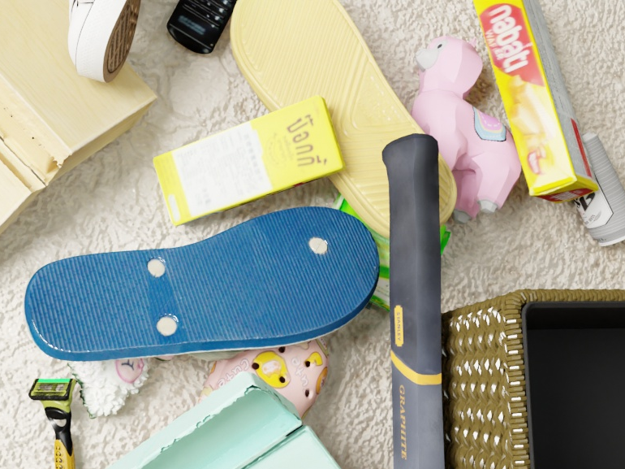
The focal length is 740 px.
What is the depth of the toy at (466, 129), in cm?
68.4
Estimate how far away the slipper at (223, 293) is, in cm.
59.4
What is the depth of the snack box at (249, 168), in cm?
60.7
